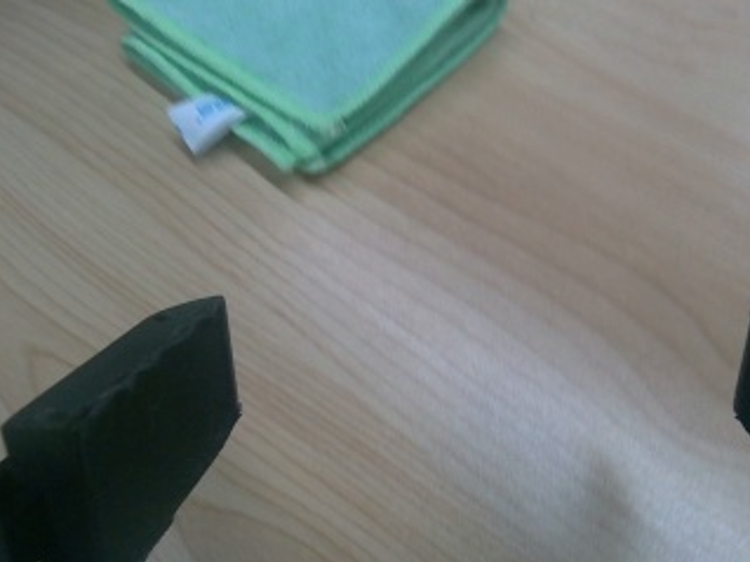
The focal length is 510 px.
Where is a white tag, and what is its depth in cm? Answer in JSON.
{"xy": [205, 116], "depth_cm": 18.9}
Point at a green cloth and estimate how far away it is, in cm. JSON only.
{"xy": [323, 64], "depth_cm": 19.2}
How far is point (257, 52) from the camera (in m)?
0.197
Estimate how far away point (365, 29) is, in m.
0.197
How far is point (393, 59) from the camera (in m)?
0.190
